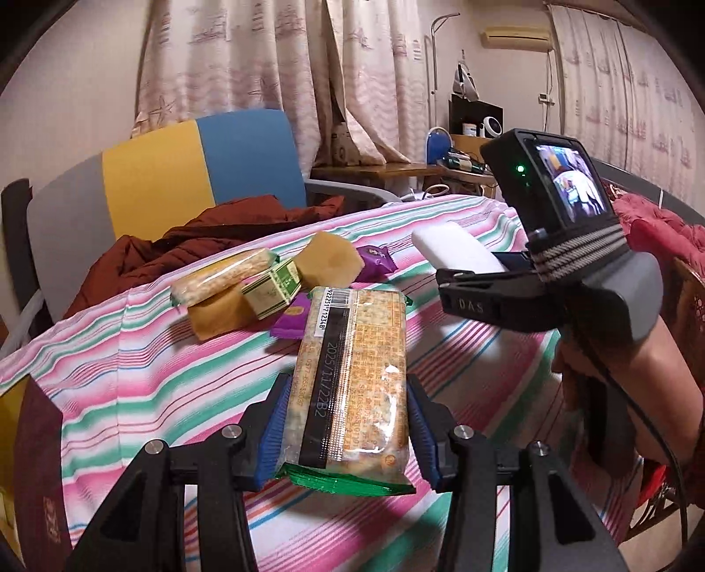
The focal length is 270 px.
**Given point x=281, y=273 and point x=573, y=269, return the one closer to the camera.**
Point x=573, y=269

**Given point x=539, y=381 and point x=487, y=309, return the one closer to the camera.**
Point x=487, y=309

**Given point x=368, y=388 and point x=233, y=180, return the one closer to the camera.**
Point x=368, y=388

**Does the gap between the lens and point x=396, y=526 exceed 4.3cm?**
Yes

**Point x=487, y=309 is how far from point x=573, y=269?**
Approximately 5.5cm

